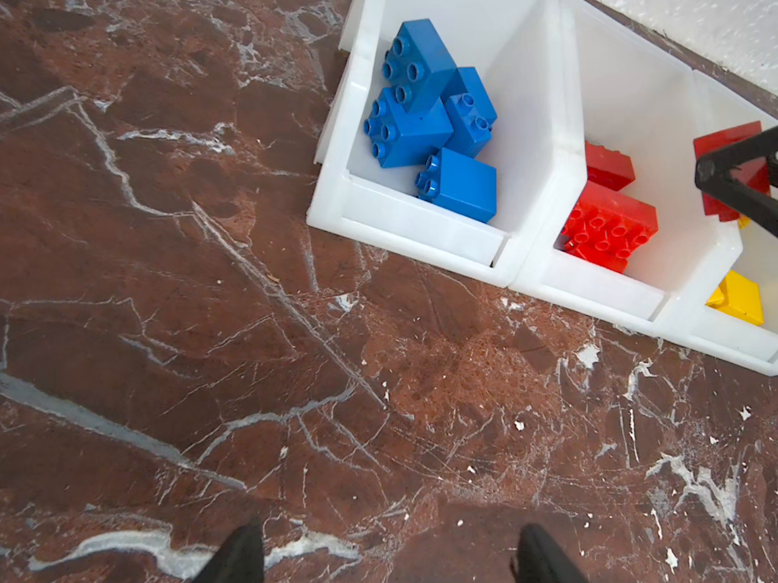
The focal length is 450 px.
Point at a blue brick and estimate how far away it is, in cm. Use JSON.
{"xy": [455, 184], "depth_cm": 25.9}
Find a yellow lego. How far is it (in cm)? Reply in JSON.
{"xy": [737, 297], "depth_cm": 33.5}
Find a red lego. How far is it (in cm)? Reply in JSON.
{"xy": [755, 176], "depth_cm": 22.7}
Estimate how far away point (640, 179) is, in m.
0.331
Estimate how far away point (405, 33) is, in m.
0.240
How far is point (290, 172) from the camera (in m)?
0.258
